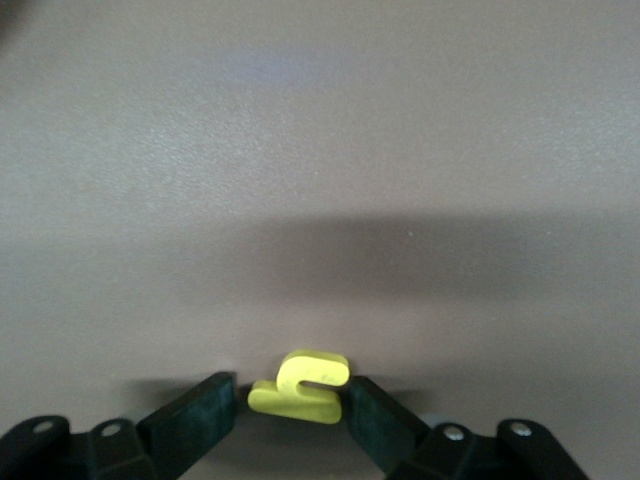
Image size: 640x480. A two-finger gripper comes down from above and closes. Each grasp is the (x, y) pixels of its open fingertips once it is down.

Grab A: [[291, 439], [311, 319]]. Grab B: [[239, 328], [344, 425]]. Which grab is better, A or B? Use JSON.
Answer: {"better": "A", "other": "blocked"}

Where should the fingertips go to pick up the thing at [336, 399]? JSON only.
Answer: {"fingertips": [[291, 438], [307, 320]]}

